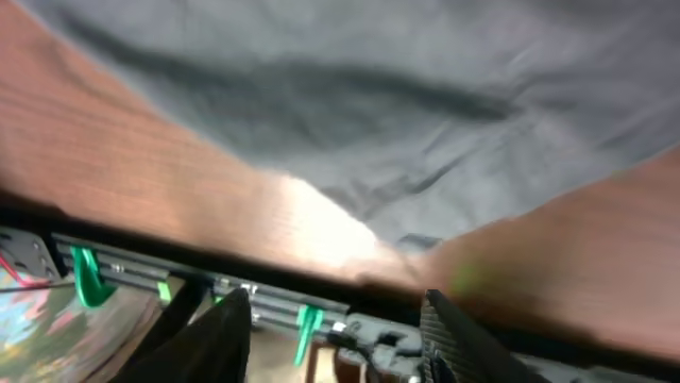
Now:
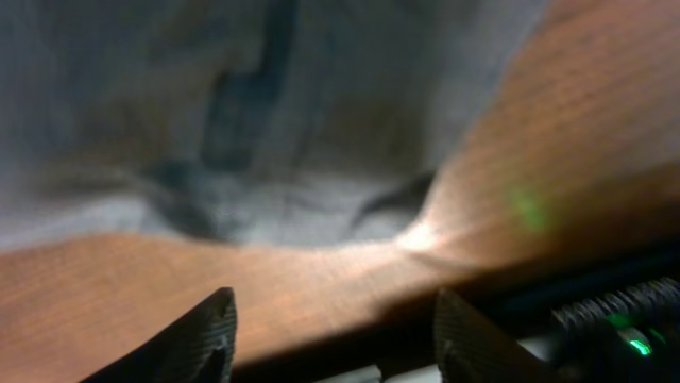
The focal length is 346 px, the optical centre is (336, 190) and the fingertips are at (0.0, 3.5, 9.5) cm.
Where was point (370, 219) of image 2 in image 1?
[406, 241]
